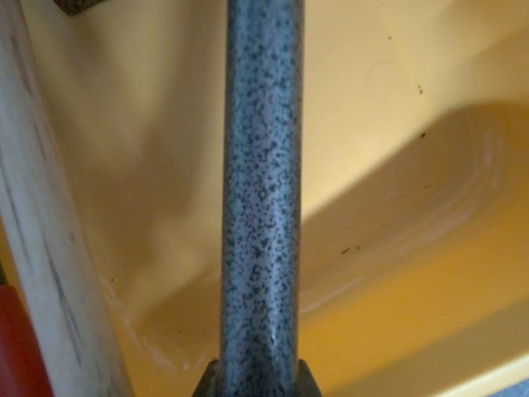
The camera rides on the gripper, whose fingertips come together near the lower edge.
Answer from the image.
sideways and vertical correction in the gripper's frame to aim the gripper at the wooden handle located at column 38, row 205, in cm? left 6.7cm / up 5.8cm
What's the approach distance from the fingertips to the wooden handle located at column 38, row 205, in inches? approx. 0.5in
